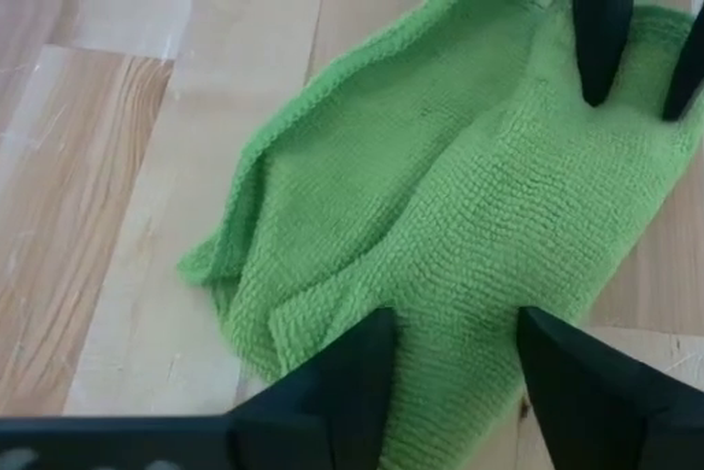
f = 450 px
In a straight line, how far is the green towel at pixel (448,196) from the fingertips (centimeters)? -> 3.7 centimeters
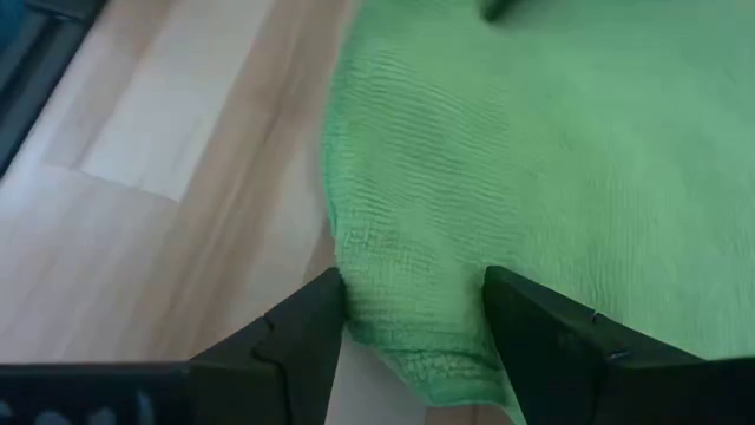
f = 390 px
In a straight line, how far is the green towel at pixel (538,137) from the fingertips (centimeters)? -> 6.5 centimeters
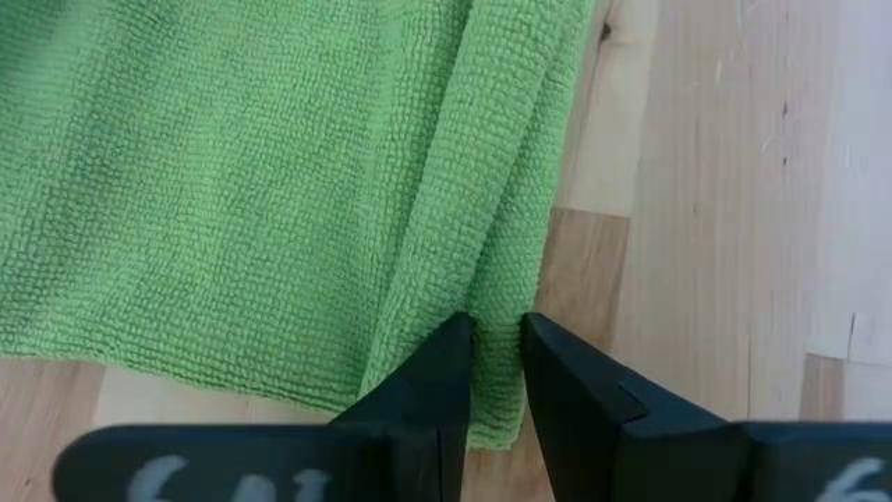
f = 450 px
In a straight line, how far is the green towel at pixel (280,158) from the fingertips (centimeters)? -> 7.3 centimeters
